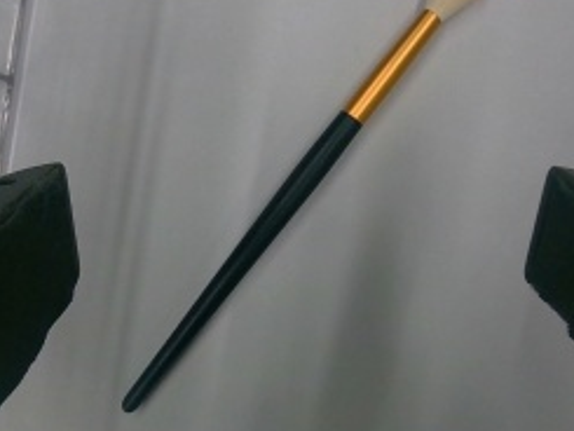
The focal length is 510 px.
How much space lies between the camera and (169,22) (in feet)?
0.48

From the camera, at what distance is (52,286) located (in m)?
0.08

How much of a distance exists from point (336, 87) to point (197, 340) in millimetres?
85

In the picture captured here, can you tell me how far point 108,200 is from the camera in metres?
0.15

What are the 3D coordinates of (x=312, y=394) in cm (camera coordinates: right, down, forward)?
(0.8, 5.4, 15.3)

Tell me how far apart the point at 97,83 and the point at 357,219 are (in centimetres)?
8.7

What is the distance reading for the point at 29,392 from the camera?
0.515 ft

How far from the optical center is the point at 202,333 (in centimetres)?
15.3

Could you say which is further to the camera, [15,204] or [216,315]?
[216,315]

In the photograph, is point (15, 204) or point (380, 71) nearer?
point (15, 204)

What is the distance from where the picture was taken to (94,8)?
14.6cm

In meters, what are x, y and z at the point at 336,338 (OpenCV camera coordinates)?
(0.014, 0.036, 0.151)

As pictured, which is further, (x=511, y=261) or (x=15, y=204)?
(x=511, y=261)

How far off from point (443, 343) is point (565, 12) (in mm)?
98

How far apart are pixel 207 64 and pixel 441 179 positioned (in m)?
0.07

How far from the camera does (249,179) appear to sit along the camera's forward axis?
0.15m

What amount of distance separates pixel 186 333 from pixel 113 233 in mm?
37

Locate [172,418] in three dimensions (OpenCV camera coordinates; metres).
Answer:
(-0.035, 0.062, 0.155)

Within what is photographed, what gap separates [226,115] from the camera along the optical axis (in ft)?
0.48

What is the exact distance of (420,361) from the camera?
15.1cm

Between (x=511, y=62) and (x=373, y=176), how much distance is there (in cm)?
4.9
